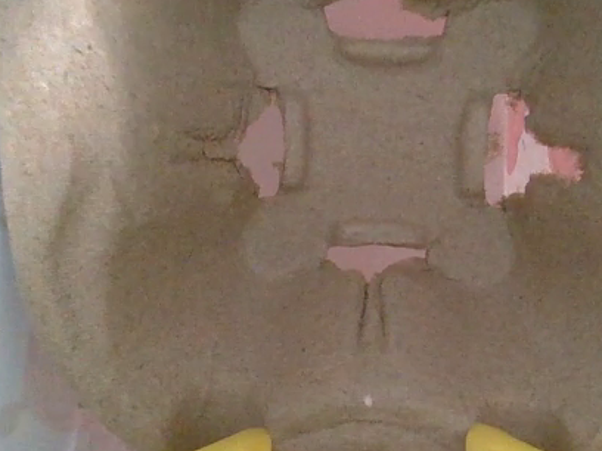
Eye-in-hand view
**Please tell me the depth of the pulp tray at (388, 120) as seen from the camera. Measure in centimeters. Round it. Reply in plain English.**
Approximately 11cm.

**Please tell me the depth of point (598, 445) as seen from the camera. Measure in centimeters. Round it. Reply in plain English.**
Approximately 8cm.

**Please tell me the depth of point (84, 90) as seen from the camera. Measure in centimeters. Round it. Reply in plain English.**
Approximately 9cm.

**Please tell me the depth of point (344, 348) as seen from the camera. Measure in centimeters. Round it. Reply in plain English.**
Approximately 10cm.

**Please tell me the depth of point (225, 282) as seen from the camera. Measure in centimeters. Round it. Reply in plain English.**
Approximately 11cm.

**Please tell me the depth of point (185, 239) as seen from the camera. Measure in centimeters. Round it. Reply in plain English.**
Approximately 10cm.

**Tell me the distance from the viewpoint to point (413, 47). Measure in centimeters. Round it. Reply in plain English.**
Close to 11cm.

